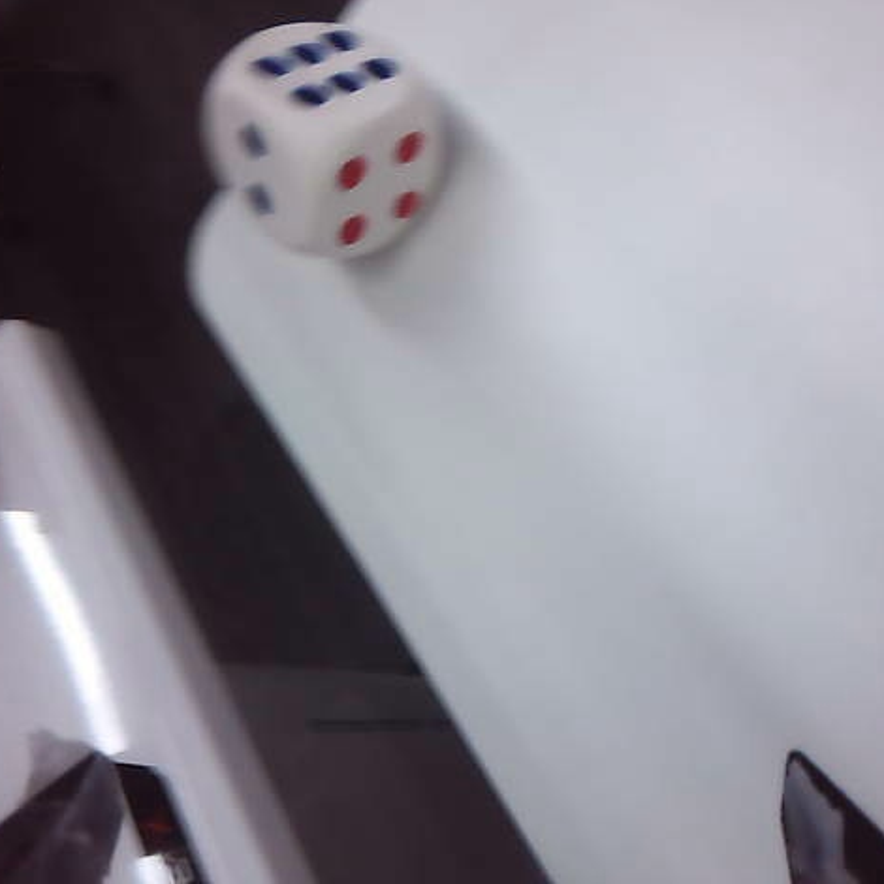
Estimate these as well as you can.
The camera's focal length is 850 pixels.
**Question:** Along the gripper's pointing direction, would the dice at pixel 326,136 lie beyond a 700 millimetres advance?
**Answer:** no

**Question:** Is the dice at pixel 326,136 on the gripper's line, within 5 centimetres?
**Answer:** no

